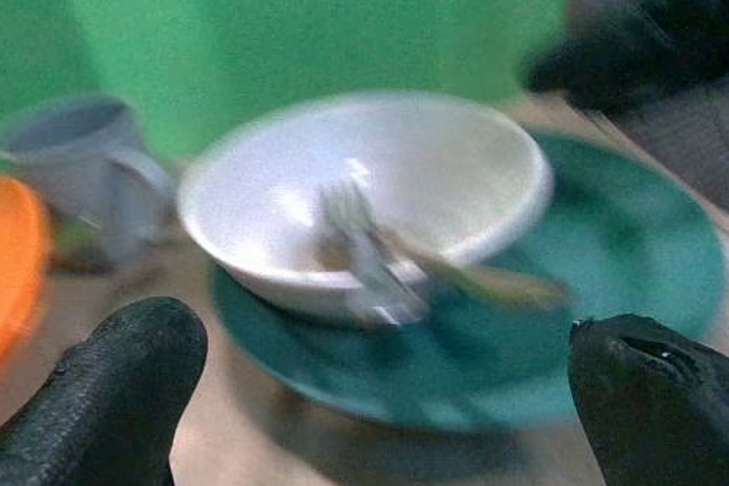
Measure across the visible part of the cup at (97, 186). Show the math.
Real size ≈ 10.4 cm
Endpoints: (48, 104), (137, 253)
Size in pixels = √((137 − 48)² + (253 − 104)²) = 174 px
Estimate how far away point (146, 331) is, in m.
0.083
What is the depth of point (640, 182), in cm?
29.2
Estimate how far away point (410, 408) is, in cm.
20.8
